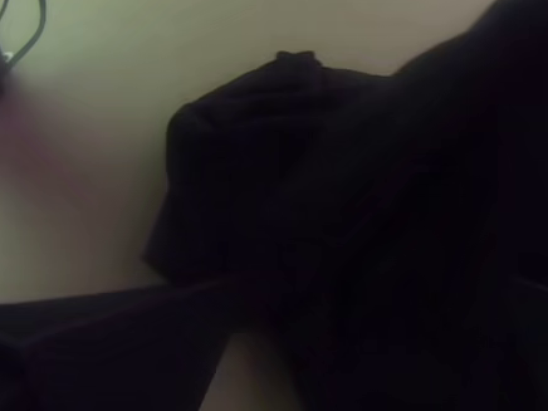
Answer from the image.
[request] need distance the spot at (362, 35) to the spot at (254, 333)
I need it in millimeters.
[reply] ~271 mm
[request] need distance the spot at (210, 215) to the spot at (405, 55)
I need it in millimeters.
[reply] ~229 mm
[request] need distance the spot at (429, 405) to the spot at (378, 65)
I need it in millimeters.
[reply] ~258 mm
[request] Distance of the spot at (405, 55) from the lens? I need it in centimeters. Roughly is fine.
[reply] ~34 cm
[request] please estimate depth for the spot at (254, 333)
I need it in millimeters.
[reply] ~198 mm
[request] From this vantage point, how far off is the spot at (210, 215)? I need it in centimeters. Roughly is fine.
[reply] ~21 cm
